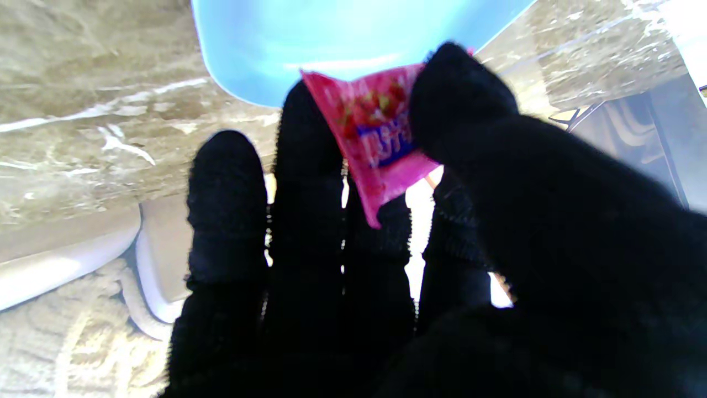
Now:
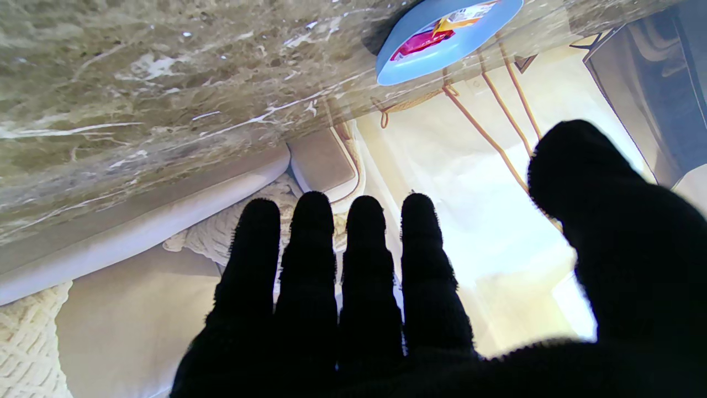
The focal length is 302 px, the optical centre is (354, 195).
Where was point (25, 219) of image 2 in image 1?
out of view
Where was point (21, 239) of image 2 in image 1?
out of view
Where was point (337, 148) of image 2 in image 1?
hidden
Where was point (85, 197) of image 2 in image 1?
out of view
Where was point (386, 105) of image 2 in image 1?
hidden
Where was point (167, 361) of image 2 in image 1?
out of view
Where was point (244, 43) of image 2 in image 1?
out of view
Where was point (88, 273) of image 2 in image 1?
out of view
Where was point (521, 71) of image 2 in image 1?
hidden
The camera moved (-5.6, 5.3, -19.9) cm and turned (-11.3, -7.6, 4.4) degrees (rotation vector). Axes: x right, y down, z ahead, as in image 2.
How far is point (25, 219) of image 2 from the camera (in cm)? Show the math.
Same point in image 1: out of view, so can't triangulate
Estimated depth ≈ 34.9 cm
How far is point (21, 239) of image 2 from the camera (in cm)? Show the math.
Same point in image 1: out of view, so can't triangulate
Estimated depth ≈ 40.4 cm
